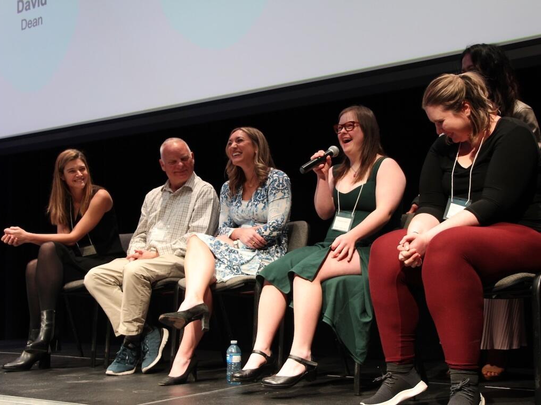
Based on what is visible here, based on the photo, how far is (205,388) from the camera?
8.03 feet

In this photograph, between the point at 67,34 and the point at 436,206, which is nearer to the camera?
the point at 436,206

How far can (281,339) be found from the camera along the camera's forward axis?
257 centimetres

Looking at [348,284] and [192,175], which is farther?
[192,175]

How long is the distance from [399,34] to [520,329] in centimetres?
136

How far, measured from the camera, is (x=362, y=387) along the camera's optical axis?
7.81 ft

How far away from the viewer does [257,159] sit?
3004mm

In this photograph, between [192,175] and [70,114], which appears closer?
[192,175]

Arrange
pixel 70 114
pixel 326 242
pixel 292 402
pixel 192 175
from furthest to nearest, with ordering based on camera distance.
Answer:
pixel 70 114 → pixel 192 175 → pixel 326 242 → pixel 292 402

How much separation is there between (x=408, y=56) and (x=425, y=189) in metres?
0.92

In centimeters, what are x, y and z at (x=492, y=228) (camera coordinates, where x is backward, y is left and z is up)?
(-185, -63, -7)

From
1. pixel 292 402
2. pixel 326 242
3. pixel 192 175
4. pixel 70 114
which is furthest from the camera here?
pixel 70 114

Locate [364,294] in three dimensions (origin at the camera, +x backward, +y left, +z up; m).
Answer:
(-2.27, -0.33, -0.32)

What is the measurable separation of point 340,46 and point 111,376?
5.97 ft

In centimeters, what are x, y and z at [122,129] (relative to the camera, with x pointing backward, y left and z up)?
(-394, 89, 44)

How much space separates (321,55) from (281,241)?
93cm

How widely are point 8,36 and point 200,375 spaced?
9.06 ft

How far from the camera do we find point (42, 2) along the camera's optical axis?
4.19m

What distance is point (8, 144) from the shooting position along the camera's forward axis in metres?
4.41

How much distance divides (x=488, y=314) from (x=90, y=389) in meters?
1.57

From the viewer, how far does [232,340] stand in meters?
2.89

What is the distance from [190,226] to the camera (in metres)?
3.15

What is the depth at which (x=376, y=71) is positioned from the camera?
3019 mm
